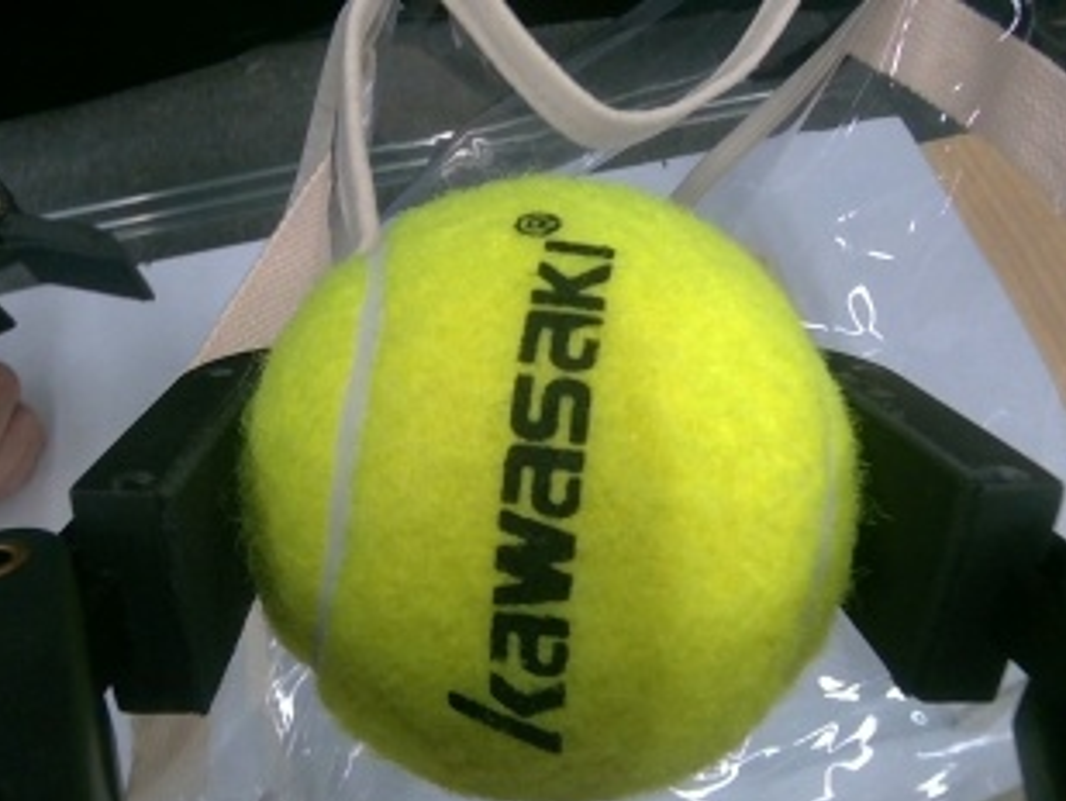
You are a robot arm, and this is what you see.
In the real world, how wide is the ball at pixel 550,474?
Maybe 6.4 centimetres.
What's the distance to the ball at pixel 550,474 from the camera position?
Approximately 6.7 centimetres.
